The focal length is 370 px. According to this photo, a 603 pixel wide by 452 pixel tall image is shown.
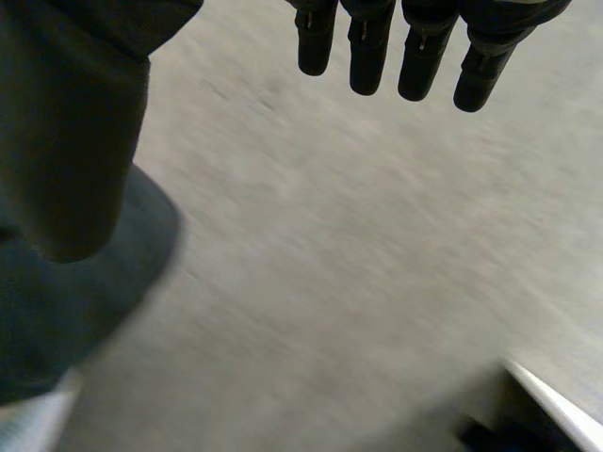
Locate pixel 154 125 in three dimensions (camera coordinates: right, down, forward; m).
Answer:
(-0.223, -0.152, 0.576)

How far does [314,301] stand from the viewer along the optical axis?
0.778 m

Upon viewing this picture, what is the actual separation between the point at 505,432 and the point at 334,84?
1.147 meters

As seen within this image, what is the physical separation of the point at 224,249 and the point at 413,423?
29.88 inches

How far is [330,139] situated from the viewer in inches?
25.10

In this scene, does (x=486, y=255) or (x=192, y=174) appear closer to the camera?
(x=192, y=174)

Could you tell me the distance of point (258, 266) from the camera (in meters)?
0.718

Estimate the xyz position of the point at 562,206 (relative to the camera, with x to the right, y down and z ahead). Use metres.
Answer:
(0.570, -0.035, 0.791)

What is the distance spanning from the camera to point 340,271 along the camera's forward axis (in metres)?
0.758

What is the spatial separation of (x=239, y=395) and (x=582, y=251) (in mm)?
865

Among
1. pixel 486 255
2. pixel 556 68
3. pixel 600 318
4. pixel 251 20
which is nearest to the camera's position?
pixel 251 20

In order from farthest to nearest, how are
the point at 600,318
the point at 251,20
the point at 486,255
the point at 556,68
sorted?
the point at 600,318
the point at 486,255
the point at 556,68
the point at 251,20

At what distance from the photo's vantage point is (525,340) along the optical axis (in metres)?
0.957

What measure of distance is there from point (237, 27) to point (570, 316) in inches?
40.76

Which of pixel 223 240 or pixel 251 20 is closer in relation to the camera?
pixel 251 20

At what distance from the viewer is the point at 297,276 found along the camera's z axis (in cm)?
74.4

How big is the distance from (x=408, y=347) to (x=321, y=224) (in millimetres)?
414

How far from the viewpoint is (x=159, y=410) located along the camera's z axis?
2.722ft

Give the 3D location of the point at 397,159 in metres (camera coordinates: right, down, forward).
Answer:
(0.180, -0.115, 0.676)

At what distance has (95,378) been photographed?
0.759 meters

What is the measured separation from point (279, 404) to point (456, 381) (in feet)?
1.551

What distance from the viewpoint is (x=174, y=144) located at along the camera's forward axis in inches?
23.37
